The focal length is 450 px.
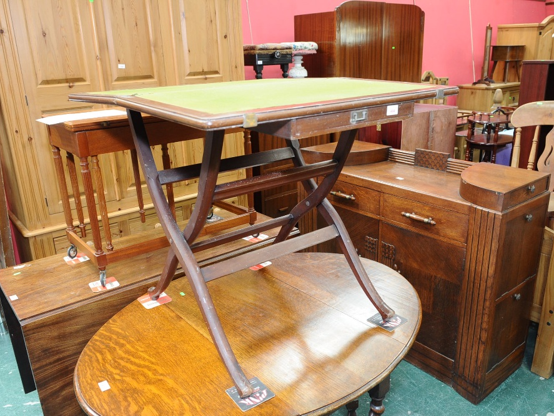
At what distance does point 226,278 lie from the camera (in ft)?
5.76

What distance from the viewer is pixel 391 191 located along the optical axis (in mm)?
2105

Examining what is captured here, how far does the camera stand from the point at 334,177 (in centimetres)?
146

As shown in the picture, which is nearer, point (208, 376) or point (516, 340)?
point (208, 376)

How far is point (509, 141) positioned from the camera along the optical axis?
169 inches

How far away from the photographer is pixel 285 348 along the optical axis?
130 centimetres

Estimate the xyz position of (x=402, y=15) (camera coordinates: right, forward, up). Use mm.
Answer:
(1083, 3905, 1653)

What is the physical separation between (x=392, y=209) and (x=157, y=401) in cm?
140

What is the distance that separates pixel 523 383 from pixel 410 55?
298cm

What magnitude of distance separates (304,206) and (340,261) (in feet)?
1.29

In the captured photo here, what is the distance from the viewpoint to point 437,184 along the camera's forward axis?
2106 mm

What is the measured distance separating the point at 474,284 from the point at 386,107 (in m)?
1.07

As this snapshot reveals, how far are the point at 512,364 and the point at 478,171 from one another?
3.05 ft

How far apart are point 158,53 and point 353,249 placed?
189 cm

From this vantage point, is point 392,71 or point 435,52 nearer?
point 392,71

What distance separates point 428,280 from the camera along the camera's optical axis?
81.4 inches

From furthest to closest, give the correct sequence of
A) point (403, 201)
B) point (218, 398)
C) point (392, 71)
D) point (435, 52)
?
point (435, 52) → point (392, 71) → point (403, 201) → point (218, 398)

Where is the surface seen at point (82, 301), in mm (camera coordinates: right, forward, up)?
(-714, 1667, -343)

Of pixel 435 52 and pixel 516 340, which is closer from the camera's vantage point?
pixel 516 340

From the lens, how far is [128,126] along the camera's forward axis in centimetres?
172

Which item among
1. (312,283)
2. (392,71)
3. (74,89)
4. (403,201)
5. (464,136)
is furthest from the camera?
(464,136)

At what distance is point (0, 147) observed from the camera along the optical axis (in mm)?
2508

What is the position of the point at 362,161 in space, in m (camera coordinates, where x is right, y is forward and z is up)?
(0.47, 2.49, 0.26)
